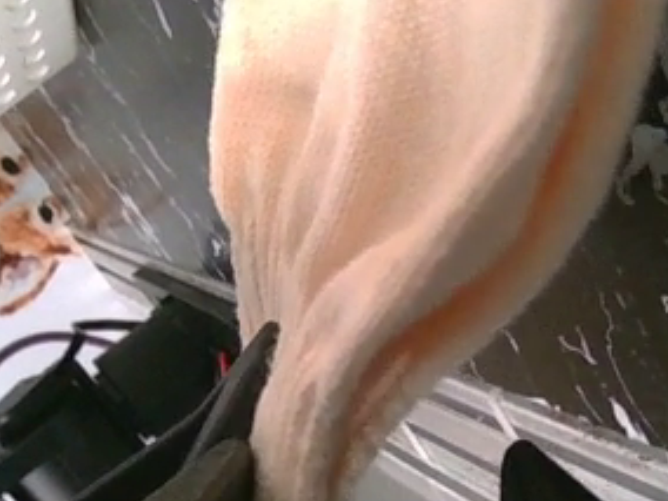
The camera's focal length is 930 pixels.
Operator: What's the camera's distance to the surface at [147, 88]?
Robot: 34.5 cm
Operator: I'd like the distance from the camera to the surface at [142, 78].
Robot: 33.9 cm
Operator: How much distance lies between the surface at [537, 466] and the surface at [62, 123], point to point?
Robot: 44.8 cm
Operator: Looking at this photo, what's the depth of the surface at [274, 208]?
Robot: 15.9 cm
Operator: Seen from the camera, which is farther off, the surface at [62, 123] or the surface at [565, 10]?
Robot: the surface at [62, 123]
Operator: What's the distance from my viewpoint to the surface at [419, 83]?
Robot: 11.4 cm
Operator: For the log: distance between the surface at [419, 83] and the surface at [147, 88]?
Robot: 24.6 cm
